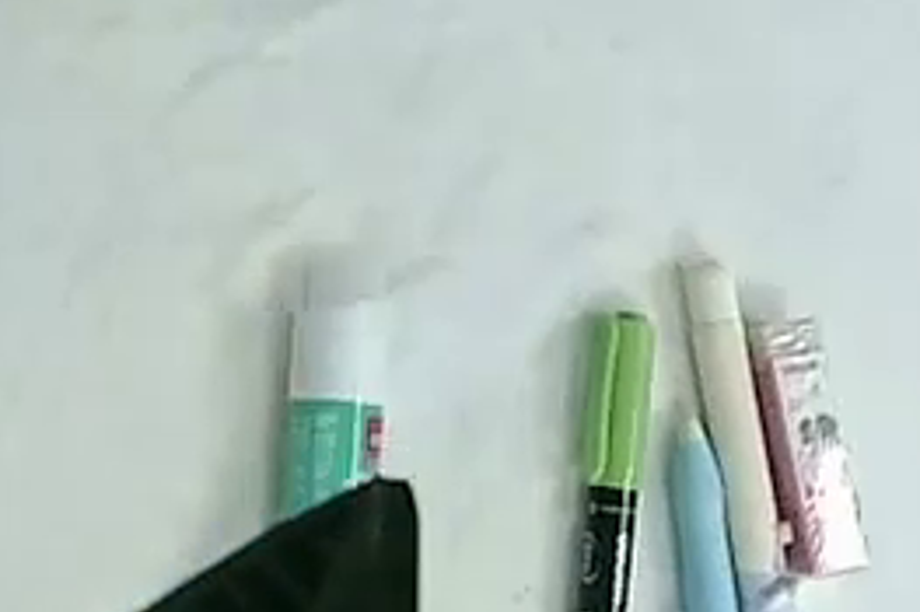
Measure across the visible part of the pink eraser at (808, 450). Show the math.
Physical size: about 5.9 cm
Endpoints: (784, 315), (830, 573)
Size in pixels = sqrt((830 - 784)^2 + (573 - 315)^2) = 262 px
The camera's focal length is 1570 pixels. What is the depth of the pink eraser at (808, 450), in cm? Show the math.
Distance from the camera = focal length * physical size / size in pixels = 1570 * 5.9 / 262 = 35.4 cm
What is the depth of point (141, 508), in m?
0.312
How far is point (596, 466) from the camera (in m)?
0.343
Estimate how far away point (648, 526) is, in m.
0.352
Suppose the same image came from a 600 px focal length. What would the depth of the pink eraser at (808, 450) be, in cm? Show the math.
Distance from the camera = focal length * physical size / size in pixels = 600 * 5.9 / 262 = 13.5 cm
